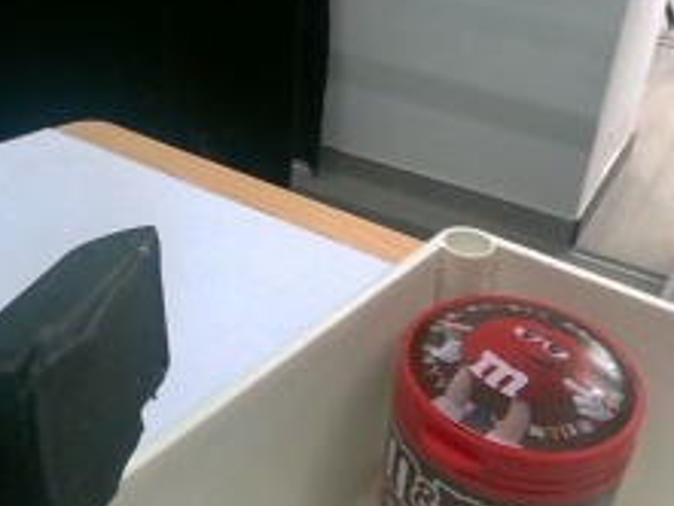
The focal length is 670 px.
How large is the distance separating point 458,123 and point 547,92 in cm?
24.5

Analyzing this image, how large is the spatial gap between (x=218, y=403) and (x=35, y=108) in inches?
46.63

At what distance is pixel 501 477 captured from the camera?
0.15 meters

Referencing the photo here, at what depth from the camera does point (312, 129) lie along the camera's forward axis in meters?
1.88

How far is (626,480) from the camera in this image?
212mm

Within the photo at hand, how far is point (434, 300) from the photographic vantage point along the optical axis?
8.70 inches

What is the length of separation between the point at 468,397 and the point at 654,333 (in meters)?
0.07

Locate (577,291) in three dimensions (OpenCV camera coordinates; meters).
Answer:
(0.076, 0.012, 0.206)

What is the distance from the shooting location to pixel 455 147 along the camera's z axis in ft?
5.67

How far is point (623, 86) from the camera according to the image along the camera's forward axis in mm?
1635

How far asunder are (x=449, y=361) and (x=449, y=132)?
5.272 feet

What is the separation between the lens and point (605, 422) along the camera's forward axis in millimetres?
158

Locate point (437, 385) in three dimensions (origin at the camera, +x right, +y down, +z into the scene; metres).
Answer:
(0.025, 0.033, 0.166)

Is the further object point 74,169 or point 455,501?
point 74,169

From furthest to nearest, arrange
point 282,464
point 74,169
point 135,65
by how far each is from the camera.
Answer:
point 135,65 > point 74,169 > point 282,464

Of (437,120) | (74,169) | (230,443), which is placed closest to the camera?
(230,443)

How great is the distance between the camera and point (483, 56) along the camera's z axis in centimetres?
157.8

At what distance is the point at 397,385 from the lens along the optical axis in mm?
175

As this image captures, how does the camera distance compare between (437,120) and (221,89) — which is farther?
(437,120)

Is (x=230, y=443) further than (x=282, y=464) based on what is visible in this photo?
No

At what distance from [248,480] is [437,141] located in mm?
1649

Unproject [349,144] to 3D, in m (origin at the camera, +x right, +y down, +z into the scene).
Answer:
(0.039, -0.315, 1.915)

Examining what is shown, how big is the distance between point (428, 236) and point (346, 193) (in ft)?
0.99
